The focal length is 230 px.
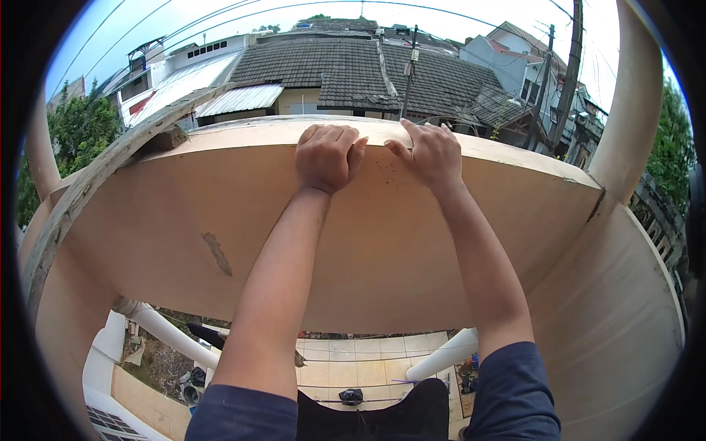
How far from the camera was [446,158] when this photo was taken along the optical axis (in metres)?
0.34

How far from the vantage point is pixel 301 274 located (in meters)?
0.25

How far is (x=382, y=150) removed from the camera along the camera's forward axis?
37.0 cm

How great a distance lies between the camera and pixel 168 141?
0.34m

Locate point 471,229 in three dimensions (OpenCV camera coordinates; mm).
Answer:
(165, 13, 306)

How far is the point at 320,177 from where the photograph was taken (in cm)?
34.4

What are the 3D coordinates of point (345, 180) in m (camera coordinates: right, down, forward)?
(-0.024, -0.065, 0.356)

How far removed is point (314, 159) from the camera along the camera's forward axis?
12.94 inches

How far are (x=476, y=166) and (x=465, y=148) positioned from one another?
0.160 ft

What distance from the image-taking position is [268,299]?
7.94 inches

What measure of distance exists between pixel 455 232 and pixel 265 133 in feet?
1.28

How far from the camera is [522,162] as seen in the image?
0.40 m

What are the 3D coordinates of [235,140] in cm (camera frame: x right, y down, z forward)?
(-23.6, -15.2, 35.8)

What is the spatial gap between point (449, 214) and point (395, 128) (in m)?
0.21

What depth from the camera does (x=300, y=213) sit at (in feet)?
0.99
